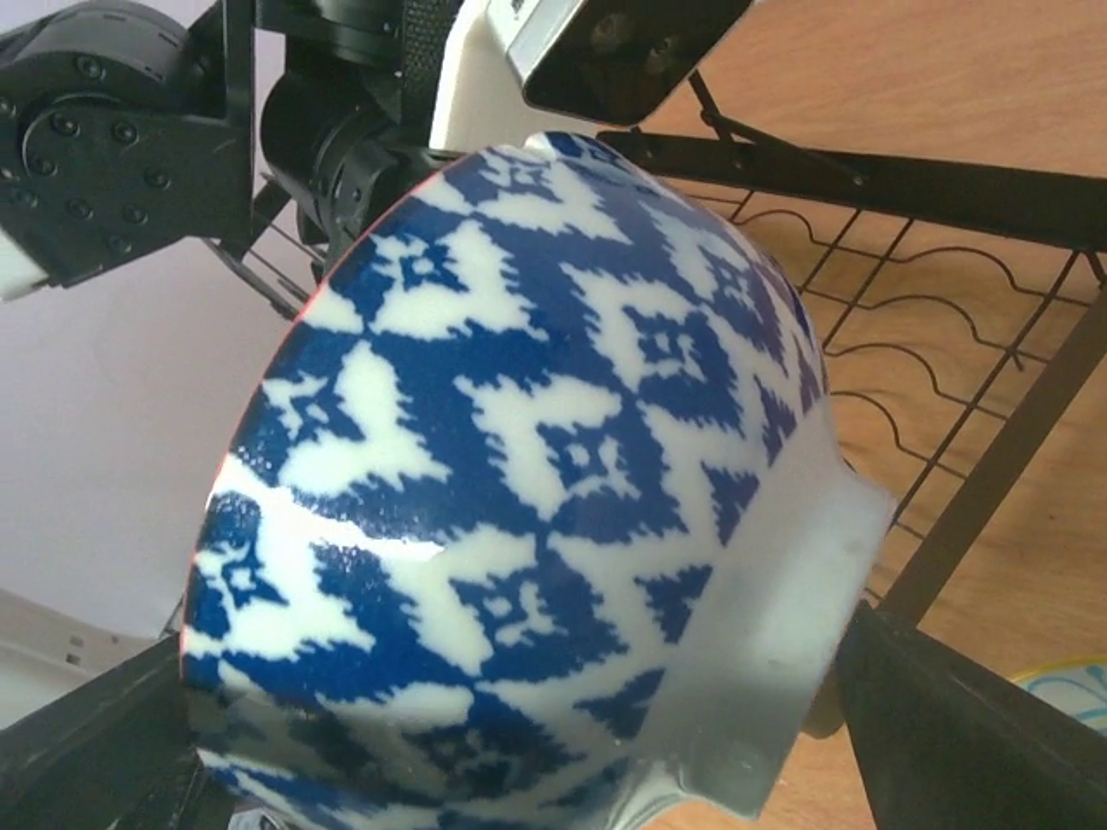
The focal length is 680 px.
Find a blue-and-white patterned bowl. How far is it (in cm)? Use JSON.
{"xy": [540, 540], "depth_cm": 6.2}
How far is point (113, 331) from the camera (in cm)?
66.6
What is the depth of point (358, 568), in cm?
6.2
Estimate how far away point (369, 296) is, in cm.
6.6
